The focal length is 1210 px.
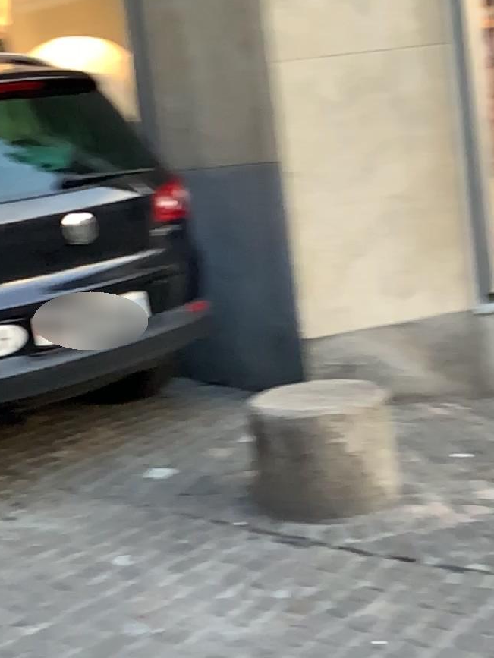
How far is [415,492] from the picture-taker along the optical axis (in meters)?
4.41

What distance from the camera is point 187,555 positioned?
3937mm

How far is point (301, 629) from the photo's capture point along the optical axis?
11.1ft

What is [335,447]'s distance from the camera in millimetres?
4133

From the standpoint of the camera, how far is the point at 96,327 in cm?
467

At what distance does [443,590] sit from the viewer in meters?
3.60
